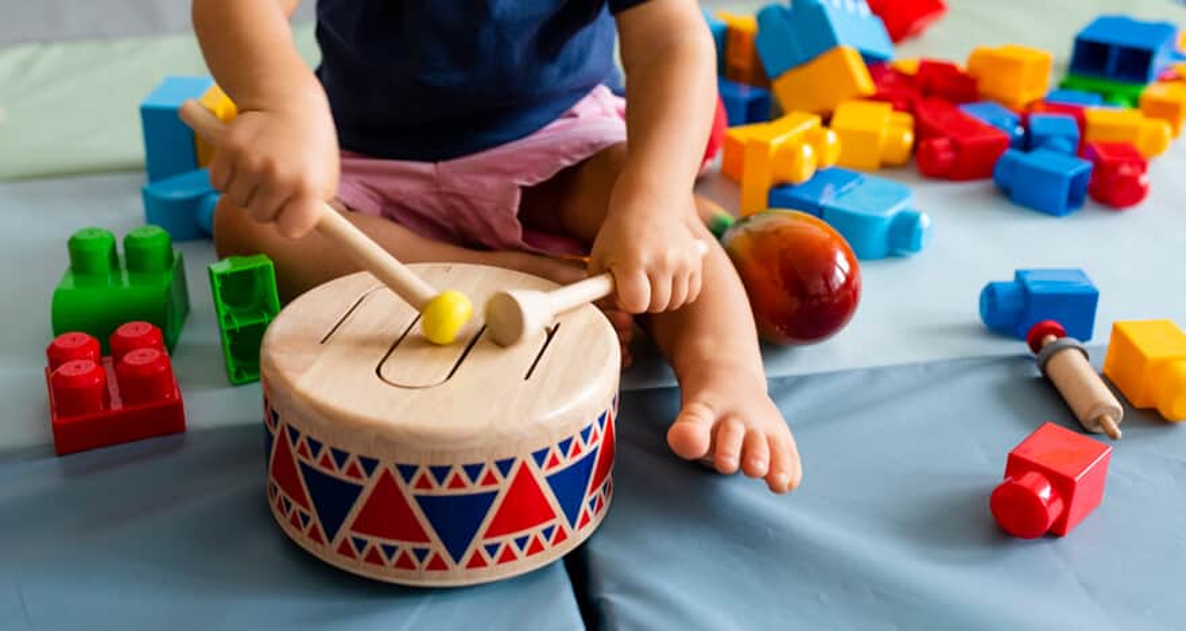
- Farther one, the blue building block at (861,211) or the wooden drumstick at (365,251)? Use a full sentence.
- From the camera's viewpoint, the farther of the blue building block at (861,211) and the wooden drumstick at (365,251) is the blue building block.
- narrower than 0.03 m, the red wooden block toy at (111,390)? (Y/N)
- N.
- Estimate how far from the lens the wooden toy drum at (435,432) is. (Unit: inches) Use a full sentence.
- Looking through the camera, the wooden toy drum at (435,432) is about 33.7 in away.
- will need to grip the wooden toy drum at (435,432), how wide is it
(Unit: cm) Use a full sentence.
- Width-wise, the wooden toy drum at (435,432) comes in at 16.1 cm.
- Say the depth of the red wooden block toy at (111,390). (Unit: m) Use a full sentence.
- The red wooden block toy at (111,390) has a depth from the camera of 1.017 m.
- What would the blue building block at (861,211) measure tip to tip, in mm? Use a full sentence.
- The length of the blue building block at (861,211) is about 105 mm.
